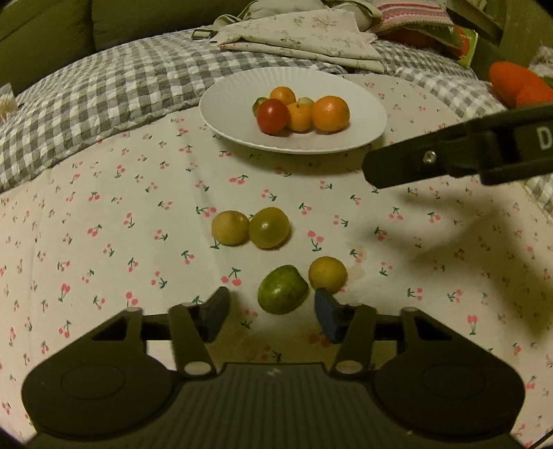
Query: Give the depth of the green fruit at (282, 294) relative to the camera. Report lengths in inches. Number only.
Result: 6
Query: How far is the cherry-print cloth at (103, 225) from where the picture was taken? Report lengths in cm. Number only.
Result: 21
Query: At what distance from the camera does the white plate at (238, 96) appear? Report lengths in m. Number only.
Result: 0.29
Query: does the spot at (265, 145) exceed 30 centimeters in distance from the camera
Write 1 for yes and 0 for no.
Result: 0
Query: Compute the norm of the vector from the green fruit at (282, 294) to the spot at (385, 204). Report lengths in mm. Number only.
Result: 137
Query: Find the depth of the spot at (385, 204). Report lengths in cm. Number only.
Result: 22
